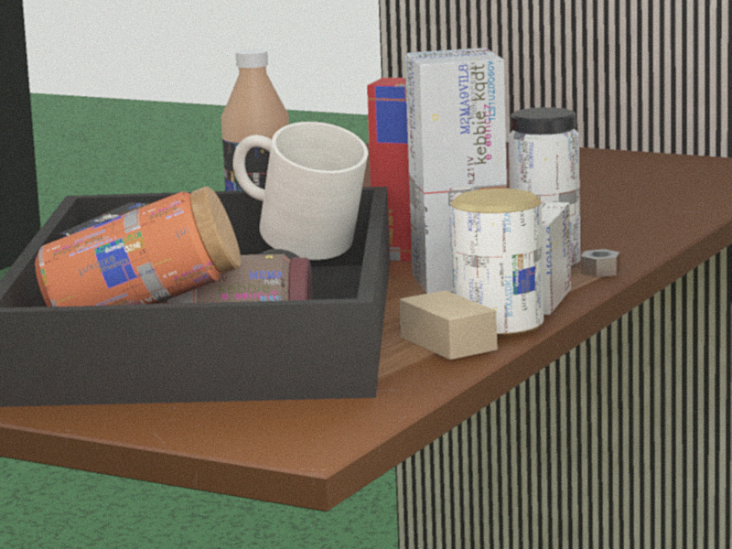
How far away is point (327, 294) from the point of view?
1.910 metres

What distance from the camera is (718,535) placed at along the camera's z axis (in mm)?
2542

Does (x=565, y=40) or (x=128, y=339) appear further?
(x=565, y=40)

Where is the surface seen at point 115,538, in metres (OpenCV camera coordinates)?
(-0.408, 0.430, 3.507)

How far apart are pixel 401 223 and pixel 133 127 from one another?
199.57 inches

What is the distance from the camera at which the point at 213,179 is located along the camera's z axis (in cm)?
616.6

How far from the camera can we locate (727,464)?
8.247 feet

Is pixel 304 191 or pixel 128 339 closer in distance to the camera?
pixel 128 339

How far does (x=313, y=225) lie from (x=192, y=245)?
0.741 ft

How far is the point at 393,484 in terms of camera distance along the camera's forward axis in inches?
145.71

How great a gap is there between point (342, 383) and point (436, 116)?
328 millimetres

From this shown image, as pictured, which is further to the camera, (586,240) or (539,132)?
(586,240)

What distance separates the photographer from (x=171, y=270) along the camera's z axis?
64.56 inches

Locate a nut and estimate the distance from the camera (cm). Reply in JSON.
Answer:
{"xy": [600, 263], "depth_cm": 192.8}

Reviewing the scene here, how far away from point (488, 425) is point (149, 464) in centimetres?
116.3

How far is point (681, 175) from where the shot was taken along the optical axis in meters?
2.341

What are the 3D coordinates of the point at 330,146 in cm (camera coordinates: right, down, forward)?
(-3.1, -11.2, 188.7)

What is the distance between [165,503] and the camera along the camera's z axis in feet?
11.985
